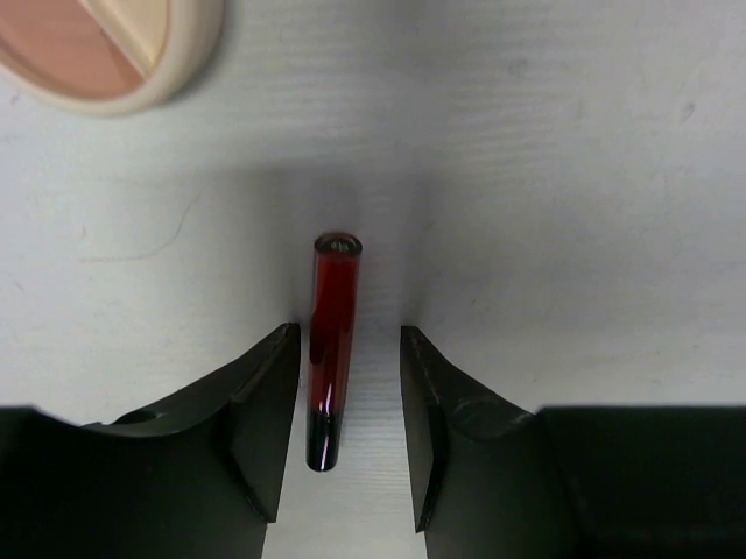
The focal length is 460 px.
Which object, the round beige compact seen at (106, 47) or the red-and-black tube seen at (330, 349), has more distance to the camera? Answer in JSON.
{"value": "red-and-black tube"}

